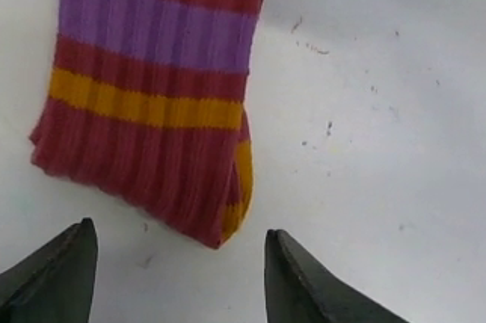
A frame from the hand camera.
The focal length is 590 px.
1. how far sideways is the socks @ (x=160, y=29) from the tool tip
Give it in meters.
About 0.011 m left, I think.
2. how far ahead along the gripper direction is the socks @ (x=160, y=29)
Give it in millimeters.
I'd say 100 mm.
